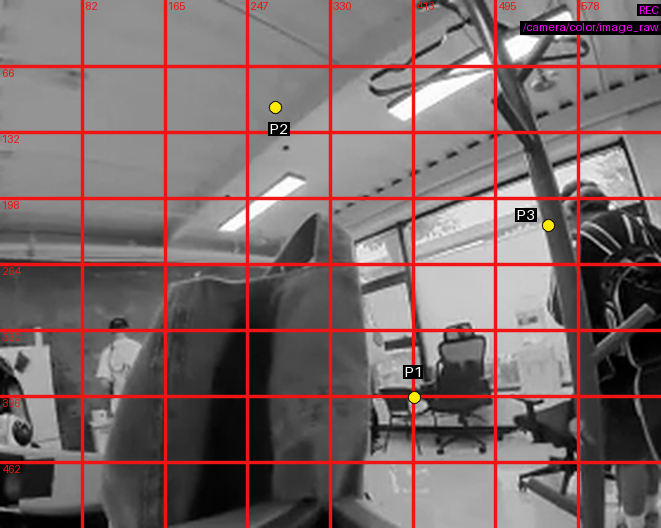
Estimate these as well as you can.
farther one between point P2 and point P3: point P2
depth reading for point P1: 3.23 m
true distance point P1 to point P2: 2.82 m
